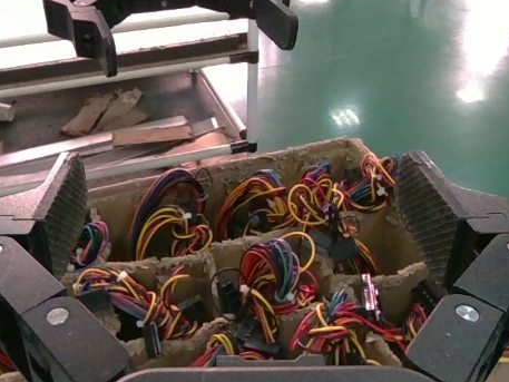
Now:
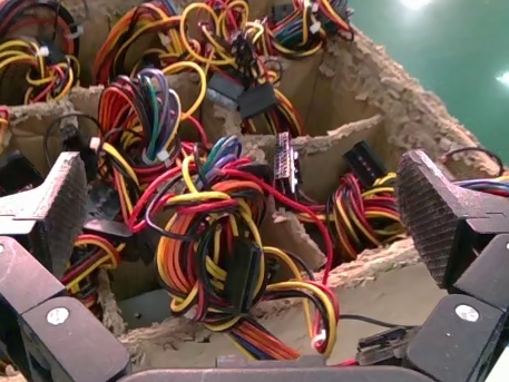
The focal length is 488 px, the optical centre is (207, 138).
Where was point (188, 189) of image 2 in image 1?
[322, 324]
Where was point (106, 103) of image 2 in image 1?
[246, 259]
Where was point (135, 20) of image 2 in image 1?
[248, 189]
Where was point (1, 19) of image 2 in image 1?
[157, 193]
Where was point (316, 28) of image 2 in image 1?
[382, 192]
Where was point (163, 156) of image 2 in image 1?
[289, 297]
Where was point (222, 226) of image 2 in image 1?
[339, 346]
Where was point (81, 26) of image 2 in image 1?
[208, 193]
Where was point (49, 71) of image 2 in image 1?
[192, 230]
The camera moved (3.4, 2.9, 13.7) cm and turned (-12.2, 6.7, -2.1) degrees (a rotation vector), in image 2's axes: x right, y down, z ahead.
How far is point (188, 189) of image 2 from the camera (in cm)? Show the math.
Match in image 1: (322, 324)
Lens distortion: small
Corrected for the turn = (322, 324) rotated by (12.2, -6.7, 2.1) degrees = (254, 213)
Parallax in x = 254 - 188 = 66 px
Pixels from centre = 254 - 207 = 47 px
Depth = (focal length · move right - pixels from centre · move ahead) / parallax = (488 · 3.4 - 47 · 13.7) / 66 = (1659.2 - 643.9) / 66 = 1015.3 / 66 = 15.4 cm
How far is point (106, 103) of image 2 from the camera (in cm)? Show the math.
Match in image 1: (246, 259)
Lens distortion: small
Corrected for the turn = (246, 259) rotated by (12.2, -6.7, 2.1) degrees = (186, 153)
Parallax in x = 186 - 106 = 80 px
Pixels from centre = 186 - 207 = -21 px
Depth = (focal length · move right - pixels from centre · move ahead) / parallax = (488 · 3.4 - (-21) · 13.7) / 80 = (1659.2 - (-287.7)) / 80 = 1946.9 / 80 = 24.3 cm
